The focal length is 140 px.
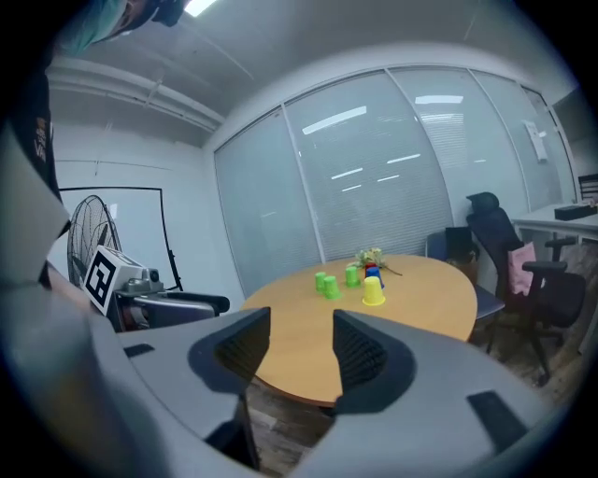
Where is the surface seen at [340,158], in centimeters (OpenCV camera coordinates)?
(32.0, -65.8, 102.2)

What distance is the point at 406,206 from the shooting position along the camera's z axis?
0.887 metres

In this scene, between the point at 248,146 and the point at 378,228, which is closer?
the point at 378,228

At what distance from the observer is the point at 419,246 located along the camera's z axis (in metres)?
0.881

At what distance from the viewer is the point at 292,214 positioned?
124.0 centimetres

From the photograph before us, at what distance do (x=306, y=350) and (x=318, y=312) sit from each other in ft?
0.550

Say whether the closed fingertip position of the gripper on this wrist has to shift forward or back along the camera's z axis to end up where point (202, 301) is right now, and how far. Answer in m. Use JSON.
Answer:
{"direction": "forward", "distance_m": 0.068}

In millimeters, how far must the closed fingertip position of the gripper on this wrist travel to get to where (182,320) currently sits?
119

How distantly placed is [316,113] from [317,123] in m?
0.120

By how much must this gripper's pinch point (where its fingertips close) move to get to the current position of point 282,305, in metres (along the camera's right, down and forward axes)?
(-0.068, 0.219, 0.441)

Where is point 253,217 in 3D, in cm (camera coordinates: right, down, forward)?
(-48.7, -22.6, 140.8)

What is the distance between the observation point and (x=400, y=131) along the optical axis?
0.805 meters

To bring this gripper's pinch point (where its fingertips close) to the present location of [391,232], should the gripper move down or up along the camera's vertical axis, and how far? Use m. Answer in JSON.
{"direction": "up", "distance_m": 0.105}

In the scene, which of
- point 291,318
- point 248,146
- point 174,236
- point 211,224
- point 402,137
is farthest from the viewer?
point 211,224

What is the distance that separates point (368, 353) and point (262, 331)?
76mm

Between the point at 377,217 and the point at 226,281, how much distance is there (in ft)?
5.492

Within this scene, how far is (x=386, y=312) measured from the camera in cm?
34.0

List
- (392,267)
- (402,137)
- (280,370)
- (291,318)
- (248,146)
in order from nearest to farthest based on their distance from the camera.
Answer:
(280,370)
(291,318)
(392,267)
(402,137)
(248,146)

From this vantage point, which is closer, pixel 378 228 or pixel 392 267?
pixel 392 267

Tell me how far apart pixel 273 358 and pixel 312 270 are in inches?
29.33

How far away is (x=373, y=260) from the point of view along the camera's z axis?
2.331ft

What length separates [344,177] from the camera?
103.6cm

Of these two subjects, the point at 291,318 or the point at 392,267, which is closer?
the point at 291,318

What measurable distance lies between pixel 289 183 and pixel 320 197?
0.327 meters

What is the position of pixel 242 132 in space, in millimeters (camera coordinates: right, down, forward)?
(-685, -1269, 1352)

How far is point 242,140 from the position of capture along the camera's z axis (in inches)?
53.53

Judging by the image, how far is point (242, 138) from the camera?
1.358 m
